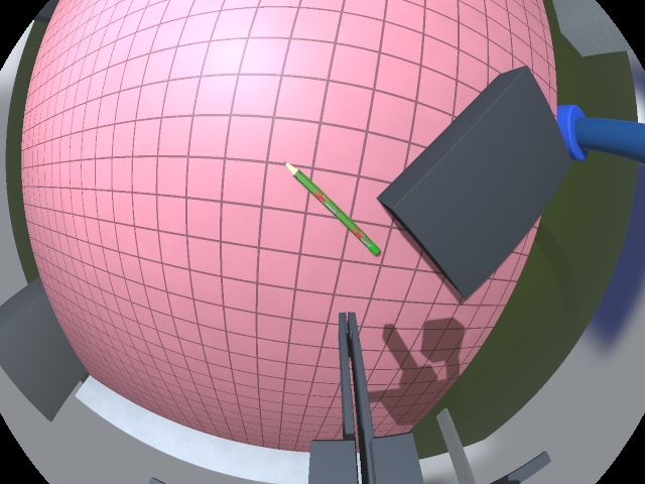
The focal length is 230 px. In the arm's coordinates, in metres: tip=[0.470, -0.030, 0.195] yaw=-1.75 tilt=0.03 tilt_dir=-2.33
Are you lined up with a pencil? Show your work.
Pencil: pixel (333, 208)
Spot straight below the gripper: (334, 250)
Gap right in the image ~ -0.001 m
Gap up in the image ~ 0.046 m
Image right, in the arm's axes = (cos(yaw), sin(yaw)) = (cos(-1.75), sin(-1.75)) = (-0.178, -0.984)
Image up, in the arm's axes = (-sin(yaw), cos(yaw)) = (0.984, -0.178)
Move = gap right * image right + gap up * image up = -0.001 * (-0.178, -0.984) + 0.046 * (0.984, -0.178) = (0.045, -0.007) m
Target = tip + move = (0.470, -0.030) + (0.045, -0.007) = (0.515, -0.037) m
Distance to move = sqrt(0.045**2 + (-0.007)**2) = 0.046 m
Lined up (within 0.02 m)? 0.046 >= 0.02, so no
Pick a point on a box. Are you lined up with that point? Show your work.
Box: pixel (482, 180)
Spot straight below the gripper: (334, 250)
Gap right in the image ~ 0.126 m
Gap up in the image ~ 0.081 m
Image right, in the arm's axes = (cos(yaw), sin(yaw)) = (cos(-1.75), sin(-1.75)) = (-0.178, -0.984)
Image up, in the arm's axes = (-sin(yaw), cos(yaw)) = (0.984, -0.178)
Move = gap right * image right + gap up * image up = 0.126 * (-0.178, -0.984) + 0.081 * (0.984, -0.178) = (0.057, -0.138) m
Target = tip + move = (0.470, -0.030) + (0.057, -0.138) = (0.527, -0.168) m
Distance to move = sqrt(0.057**2 + (-0.138)**2) = 0.149 m
Lined up (within 0.02 m)? 0.149 >= 0.02, so no
